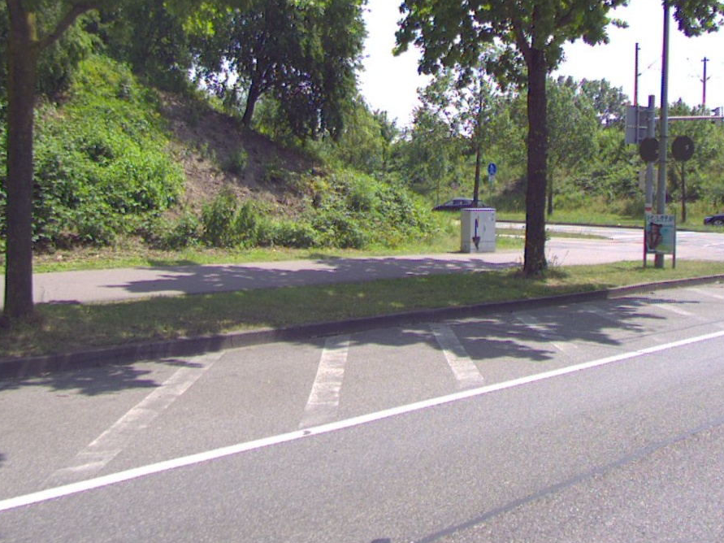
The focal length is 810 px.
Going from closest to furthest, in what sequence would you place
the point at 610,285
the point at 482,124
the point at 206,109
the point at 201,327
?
1. the point at 201,327
2. the point at 610,285
3. the point at 206,109
4. the point at 482,124

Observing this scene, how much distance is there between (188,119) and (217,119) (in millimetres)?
1479

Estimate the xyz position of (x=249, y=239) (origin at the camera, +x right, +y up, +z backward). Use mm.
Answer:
(-2482, 668, -17474)

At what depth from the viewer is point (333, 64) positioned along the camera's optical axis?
2570 centimetres

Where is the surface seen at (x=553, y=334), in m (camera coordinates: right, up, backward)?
(2.21, -0.70, -9.73)

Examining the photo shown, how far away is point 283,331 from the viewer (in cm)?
922

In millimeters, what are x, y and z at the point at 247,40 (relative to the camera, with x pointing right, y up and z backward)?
(-3559, 6909, -24444)

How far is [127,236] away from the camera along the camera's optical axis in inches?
645

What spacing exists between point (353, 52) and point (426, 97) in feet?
53.0

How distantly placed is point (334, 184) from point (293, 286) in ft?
37.5

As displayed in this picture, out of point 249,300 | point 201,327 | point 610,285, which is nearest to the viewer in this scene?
point 201,327

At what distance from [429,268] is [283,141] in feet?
40.4

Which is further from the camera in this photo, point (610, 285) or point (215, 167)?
point (215, 167)

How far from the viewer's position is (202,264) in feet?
49.1

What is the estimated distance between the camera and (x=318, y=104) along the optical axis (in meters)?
25.7

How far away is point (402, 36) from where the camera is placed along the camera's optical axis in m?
16.0

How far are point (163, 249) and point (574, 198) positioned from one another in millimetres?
57620

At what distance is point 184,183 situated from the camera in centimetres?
1998

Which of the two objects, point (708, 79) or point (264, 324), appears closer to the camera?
point (264, 324)

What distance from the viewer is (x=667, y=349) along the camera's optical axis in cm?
891

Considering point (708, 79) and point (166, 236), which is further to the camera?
point (708, 79)

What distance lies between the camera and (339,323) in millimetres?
9849

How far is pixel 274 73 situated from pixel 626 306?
56.1 ft
